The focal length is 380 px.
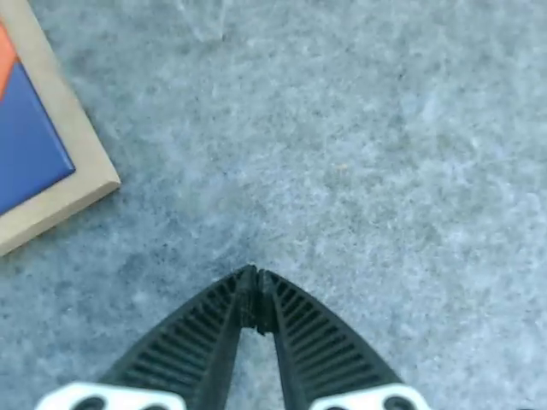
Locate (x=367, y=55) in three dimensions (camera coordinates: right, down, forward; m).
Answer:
(0.031, -0.054, 0.141)

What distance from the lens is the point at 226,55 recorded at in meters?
0.14

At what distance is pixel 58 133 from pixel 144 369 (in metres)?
0.10

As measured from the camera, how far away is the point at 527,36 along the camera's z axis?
0.452 ft

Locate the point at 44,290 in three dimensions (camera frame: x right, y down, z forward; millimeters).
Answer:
(-85, 30, 137)

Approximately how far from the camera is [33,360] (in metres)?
0.13

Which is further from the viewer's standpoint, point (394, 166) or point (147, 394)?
point (394, 166)

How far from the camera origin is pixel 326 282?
0.13m

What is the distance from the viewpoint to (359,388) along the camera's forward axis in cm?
7.9

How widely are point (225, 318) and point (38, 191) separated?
0.09 metres

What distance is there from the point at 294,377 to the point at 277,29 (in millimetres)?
119

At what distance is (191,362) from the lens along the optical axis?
85 millimetres

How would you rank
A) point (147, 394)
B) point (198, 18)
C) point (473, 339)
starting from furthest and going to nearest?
point (198, 18)
point (473, 339)
point (147, 394)

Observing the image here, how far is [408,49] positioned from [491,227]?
6.9cm

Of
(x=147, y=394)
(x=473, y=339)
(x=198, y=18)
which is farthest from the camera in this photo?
(x=198, y=18)

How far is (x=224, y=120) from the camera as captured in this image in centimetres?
14.0

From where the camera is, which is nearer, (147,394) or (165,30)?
(147,394)

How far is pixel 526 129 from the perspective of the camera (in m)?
0.13

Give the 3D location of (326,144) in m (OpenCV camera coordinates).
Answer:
(0.015, -0.022, 0.137)

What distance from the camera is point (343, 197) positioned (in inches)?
5.30

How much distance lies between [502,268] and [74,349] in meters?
0.15

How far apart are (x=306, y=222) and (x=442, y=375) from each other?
0.217 feet

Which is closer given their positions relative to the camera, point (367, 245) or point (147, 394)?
point (147, 394)
